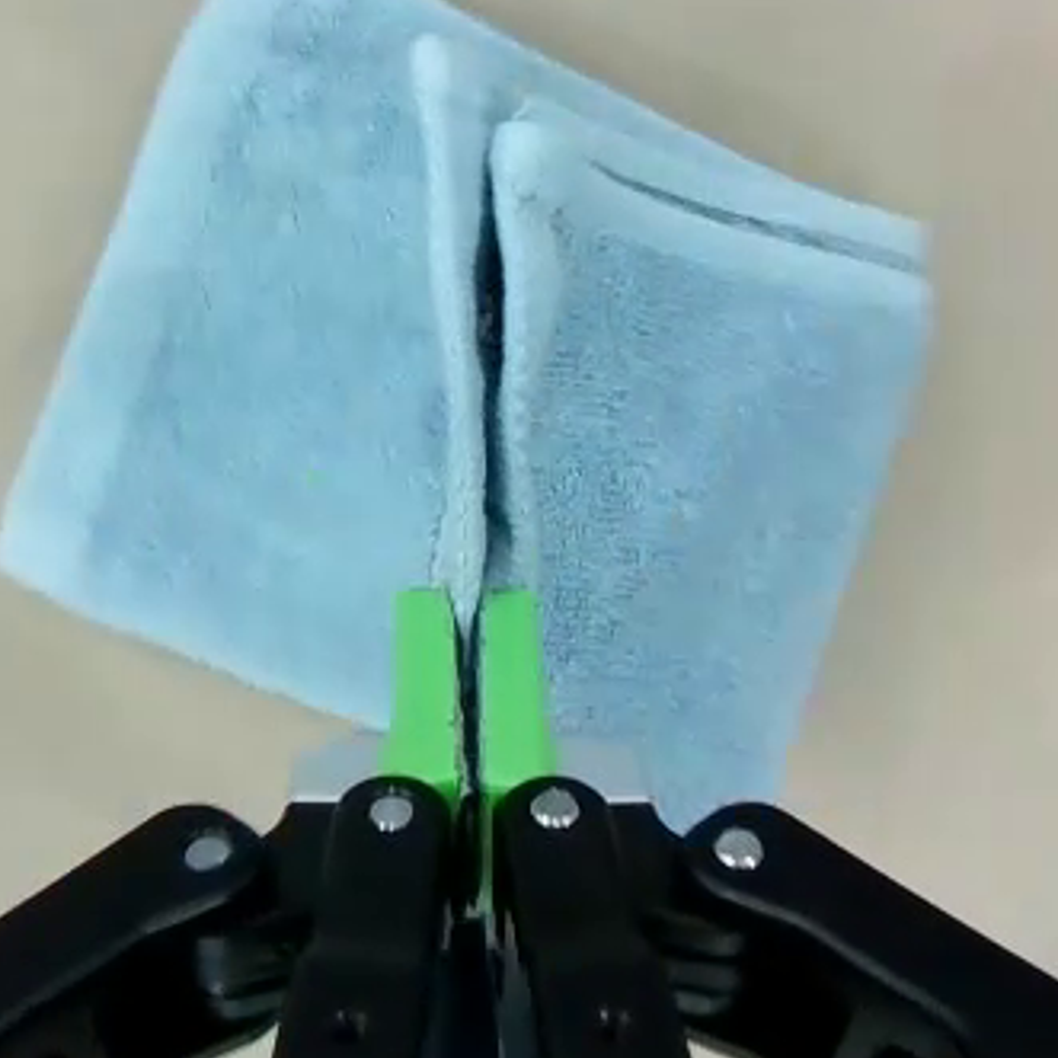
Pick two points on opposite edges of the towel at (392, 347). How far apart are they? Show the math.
Physical size ≈ 20.4 cm
Edge pixels: (111, 242), (865, 525)
Apparent size = √((865 - 111)² + (525 - 242)²) = 805 px
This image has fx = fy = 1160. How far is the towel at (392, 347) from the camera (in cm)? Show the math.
Depth = focal length × physical size / apparent size = 1160 × 20.4 / 805 = 29.4 cm
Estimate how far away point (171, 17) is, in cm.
26.9
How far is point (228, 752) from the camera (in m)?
0.306
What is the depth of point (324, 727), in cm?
30.2
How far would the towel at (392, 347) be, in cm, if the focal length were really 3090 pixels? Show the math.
Depth = focal length × physical size / apparent size = 3090 × 20.4 / 805 = 78.3 cm
